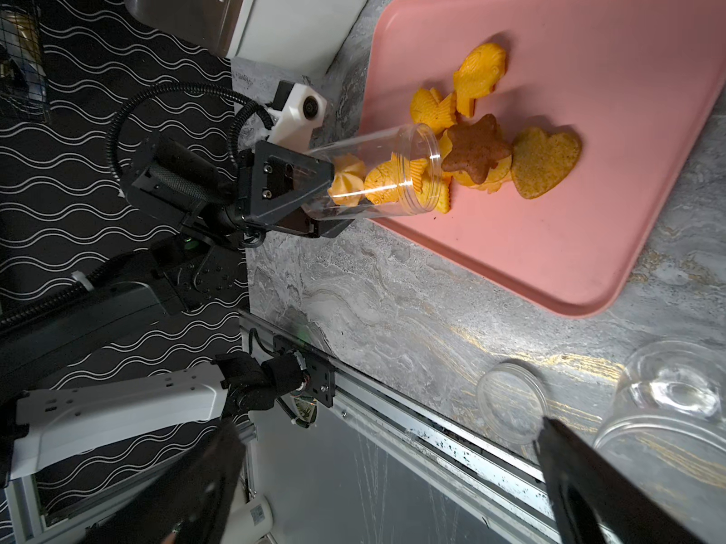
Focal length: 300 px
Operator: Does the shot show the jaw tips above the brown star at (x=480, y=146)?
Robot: No.
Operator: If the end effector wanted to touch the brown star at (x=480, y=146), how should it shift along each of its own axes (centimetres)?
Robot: right 6.7; up 6.0; forward 19.2
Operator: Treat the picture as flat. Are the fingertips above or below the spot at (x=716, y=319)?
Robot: Below.
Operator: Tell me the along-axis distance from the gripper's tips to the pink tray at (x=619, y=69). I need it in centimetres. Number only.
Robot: 18.1
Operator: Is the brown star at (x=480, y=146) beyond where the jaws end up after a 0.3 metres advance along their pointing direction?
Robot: No.
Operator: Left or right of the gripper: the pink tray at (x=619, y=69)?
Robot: right
